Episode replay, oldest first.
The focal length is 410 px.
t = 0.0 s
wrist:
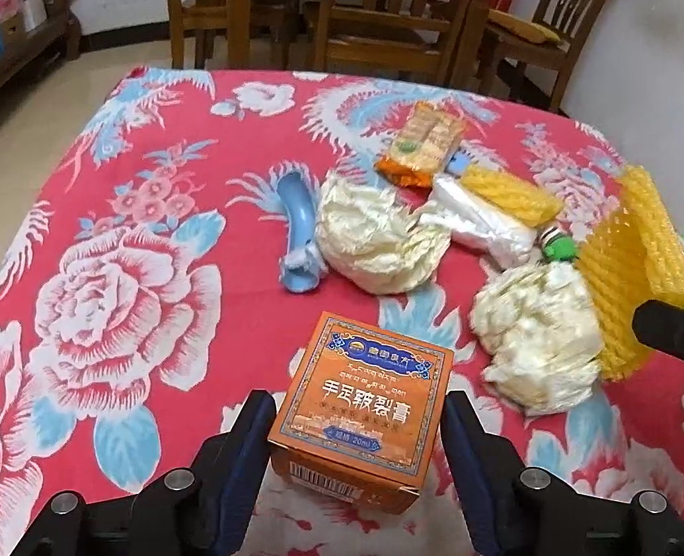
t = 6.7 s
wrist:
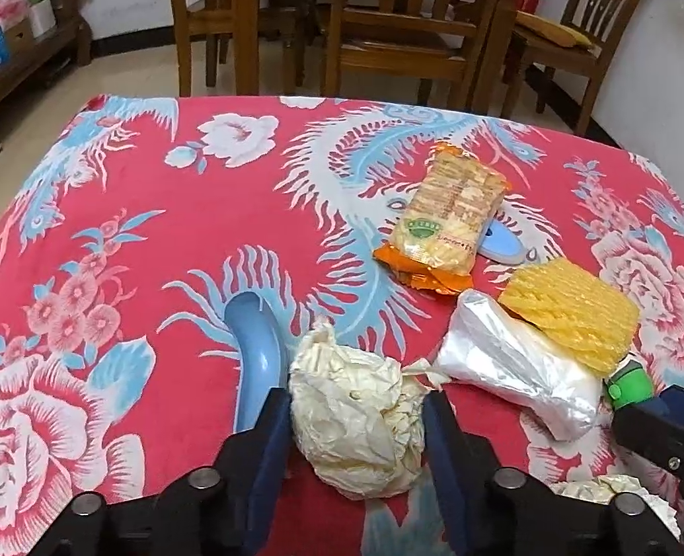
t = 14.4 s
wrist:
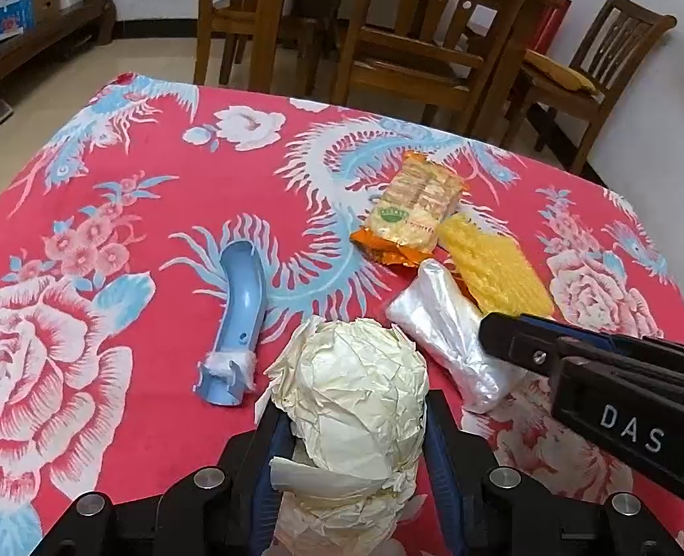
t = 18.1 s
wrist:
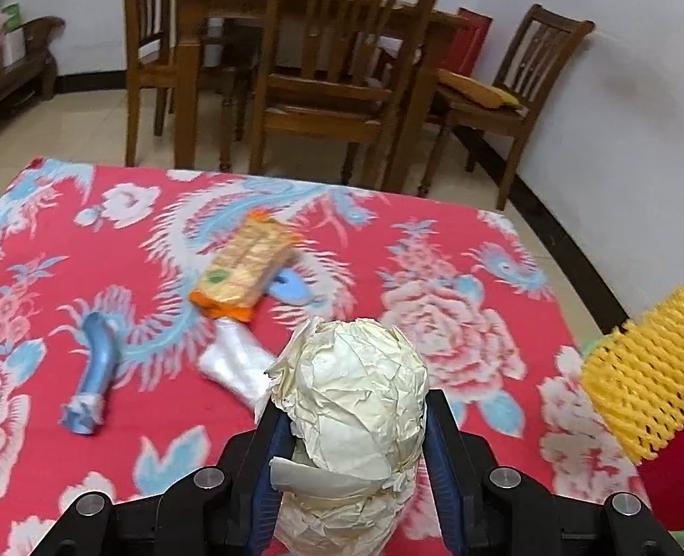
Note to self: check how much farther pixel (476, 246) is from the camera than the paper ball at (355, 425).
Around 31.7 centimetres deeper.
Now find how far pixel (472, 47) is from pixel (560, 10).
Around 54.5 centimetres, point to point.
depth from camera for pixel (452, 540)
Estimated at 6.8 centimetres.
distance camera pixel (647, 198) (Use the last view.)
I'd estimate 104.4 centimetres.
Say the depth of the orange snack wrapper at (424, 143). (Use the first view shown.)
Around 27.9 centimetres.
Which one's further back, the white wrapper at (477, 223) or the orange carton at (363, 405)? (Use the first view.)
It would be the white wrapper.
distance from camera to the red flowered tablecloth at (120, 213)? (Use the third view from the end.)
21.4 centimetres from the camera.
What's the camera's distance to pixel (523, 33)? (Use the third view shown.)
It's about 94.4 centimetres away.
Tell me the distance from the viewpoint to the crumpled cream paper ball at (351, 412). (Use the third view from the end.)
It's roughly 10.9 centimetres from the lens.
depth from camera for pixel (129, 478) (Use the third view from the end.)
It's 12.4 centimetres away.
